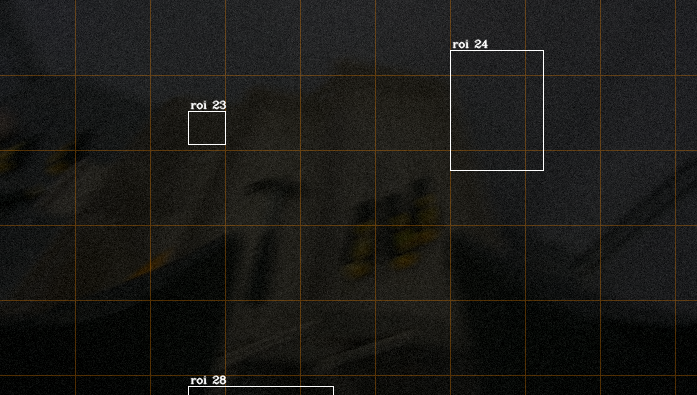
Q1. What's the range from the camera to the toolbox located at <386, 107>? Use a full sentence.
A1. The distance from the camera to the toolbox located at <386, 107> comes out to 505 millimeters.

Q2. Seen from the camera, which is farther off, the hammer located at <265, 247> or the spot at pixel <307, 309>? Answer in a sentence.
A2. Between the hammer located at <265, 247> and the spot at pixel <307, 309>, the more distant from the lens is the hammer located at <265, 247>.

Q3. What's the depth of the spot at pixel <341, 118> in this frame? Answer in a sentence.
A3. The spot at pixel <341, 118> appears at a camera distance of 462 millimeters.

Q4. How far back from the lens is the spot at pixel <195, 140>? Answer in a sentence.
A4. The camera is separated from the spot at pixel <195, 140> by 624 millimeters.

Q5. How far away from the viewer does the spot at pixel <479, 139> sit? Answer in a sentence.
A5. The distance between the lens and the spot at pixel <479, 139> is 581 millimeters.

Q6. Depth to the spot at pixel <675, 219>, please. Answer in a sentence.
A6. Along the camera's viewing axis, the spot at pixel <675, 219> is 515 millimeters out.

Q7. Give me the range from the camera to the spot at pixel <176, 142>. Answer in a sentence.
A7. The camera is separated from the spot at pixel <176, 142> by 594 millimeters.

